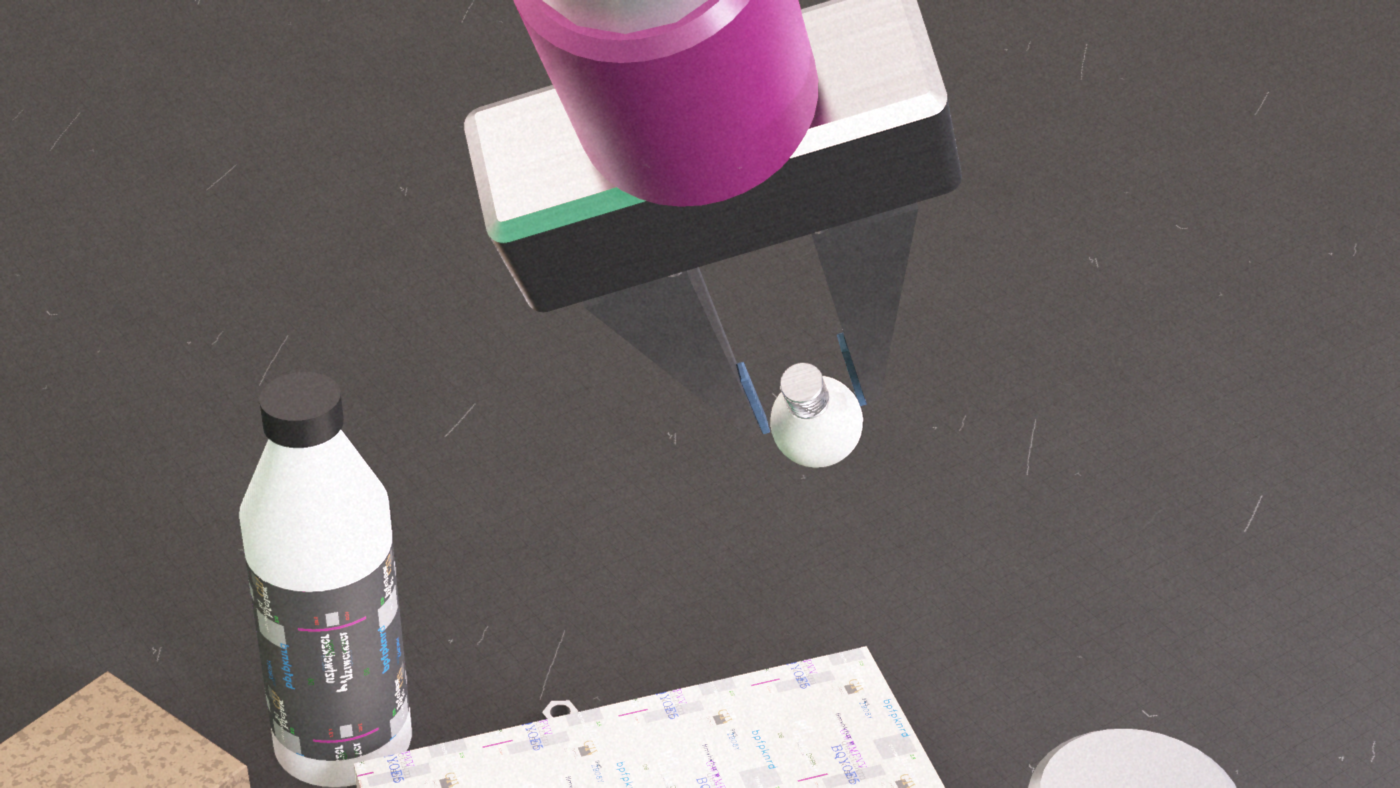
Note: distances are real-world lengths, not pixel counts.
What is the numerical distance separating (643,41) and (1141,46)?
107.8cm

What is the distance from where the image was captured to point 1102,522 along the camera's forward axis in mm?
1131

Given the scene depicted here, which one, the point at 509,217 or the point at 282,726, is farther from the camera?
the point at 282,726

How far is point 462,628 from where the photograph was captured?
1.074 metres

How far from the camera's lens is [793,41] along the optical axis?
19.09 inches

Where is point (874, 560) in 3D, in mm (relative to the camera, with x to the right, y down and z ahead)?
(79, 75, 1110)

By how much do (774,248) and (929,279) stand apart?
8.5 cm

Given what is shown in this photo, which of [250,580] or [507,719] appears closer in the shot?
[250,580]

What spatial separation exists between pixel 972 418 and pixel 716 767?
0.944 feet

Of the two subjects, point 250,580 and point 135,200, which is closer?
point 250,580

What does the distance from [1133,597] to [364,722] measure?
34.5 centimetres

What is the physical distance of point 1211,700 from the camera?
1.038 metres

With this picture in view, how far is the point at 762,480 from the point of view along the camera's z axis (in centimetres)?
115.6

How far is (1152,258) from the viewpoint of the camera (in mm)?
1304

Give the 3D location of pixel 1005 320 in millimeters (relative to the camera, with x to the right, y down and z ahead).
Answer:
(156, -38, 1259)

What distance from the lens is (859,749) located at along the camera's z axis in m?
0.980

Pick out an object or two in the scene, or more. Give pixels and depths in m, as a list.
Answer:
- bulb (814, 417): 0.660 m

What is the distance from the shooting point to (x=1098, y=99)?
1436 mm
